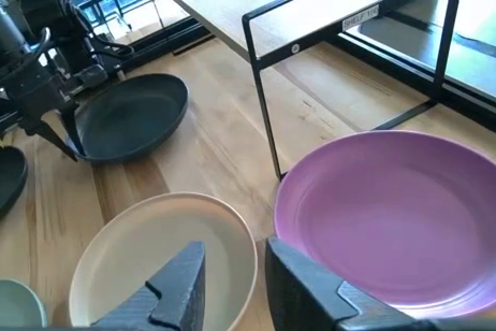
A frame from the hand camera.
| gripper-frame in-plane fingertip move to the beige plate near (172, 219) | left by 4.4 cm / down by 10.8 cm |
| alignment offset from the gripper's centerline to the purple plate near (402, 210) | right by 17.1 cm / down by 6.9 cm |
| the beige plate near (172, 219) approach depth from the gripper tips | 25.9 cm |
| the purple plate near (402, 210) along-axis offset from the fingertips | 19.6 cm |
